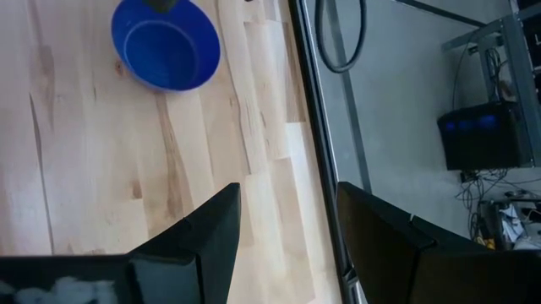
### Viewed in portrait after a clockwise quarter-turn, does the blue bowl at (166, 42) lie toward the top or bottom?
top

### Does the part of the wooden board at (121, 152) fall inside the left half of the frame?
yes

